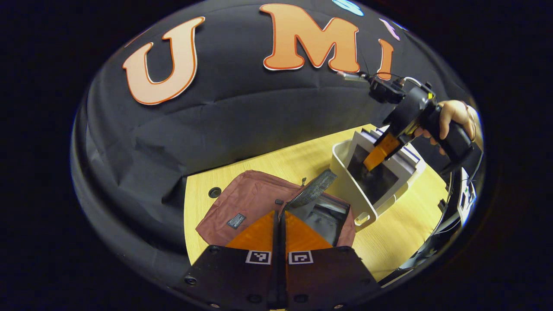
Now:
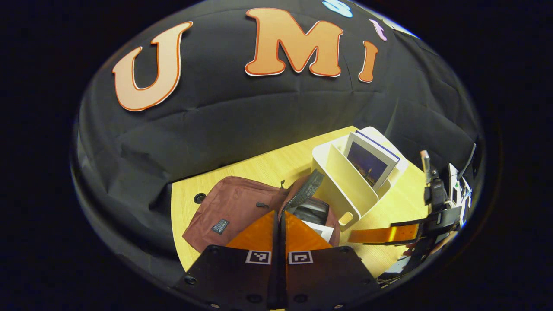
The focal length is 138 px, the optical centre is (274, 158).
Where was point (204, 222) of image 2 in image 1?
[219, 216]
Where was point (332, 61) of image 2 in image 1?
[350, 57]
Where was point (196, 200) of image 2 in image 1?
[210, 194]
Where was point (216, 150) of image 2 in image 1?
[233, 145]
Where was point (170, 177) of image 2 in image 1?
[185, 170]
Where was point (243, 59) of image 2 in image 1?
[260, 53]
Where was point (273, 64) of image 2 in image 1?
[292, 59]
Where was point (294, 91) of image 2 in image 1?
[313, 86]
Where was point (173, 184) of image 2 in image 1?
[188, 177]
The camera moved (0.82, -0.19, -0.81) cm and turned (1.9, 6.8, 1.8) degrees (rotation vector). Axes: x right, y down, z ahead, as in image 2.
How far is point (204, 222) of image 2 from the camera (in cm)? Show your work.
Same point in image 1: (219, 216)
Lens distortion: too large to triangulate
Depth by eye ~ 31.2 cm
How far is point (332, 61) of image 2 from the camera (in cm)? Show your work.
Same point in image 1: (350, 57)
Lens distortion: too large to triangulate
Depth by eye ~ 36.5 cm
